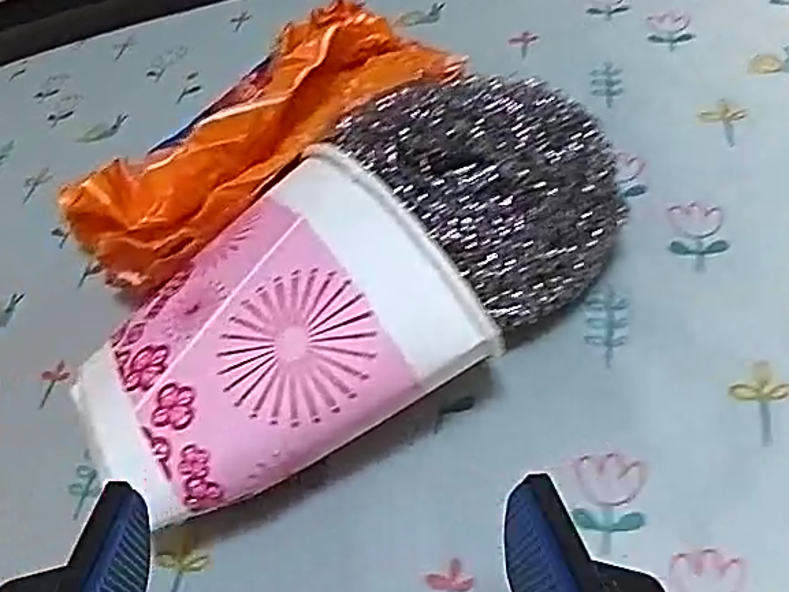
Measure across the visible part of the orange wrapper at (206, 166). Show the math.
Physical size ≈ 11.0 cm
Opposite edges: (89, 250), (395, 32)
Size in pixels = sqrt((395 - 89)^2 + (250 - 32)^2) = 376 px
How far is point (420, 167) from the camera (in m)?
0.19
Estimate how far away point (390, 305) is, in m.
0.17
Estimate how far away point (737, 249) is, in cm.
19.5
